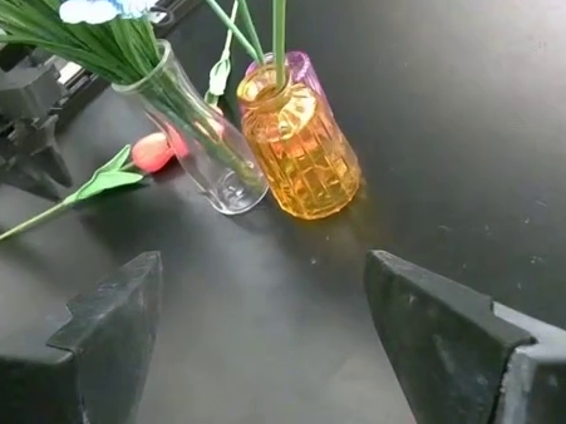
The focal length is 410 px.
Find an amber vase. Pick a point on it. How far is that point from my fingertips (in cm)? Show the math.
Where the fingertips would meet: pixel (273, 268), depth ≈ 10.9 cm
Amber vase: pixel (303, 149), depth ≈ 25.4 cm
Forward = object depth - fingertip depth = 25.4 - 10.9 = 14.5 cm
Right of the fingertips ≈ 3.3 cm
Down from the fingertips ≈ -4.9 cm
Total distance = sqrt(forward^2 + right^2 + down^2) = sqrt(14.5^2 + 3.3^2 + (-4.9)^2) = 15.7 cm
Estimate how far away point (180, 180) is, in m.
0.406
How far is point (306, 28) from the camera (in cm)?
44.8
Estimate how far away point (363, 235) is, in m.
0.280
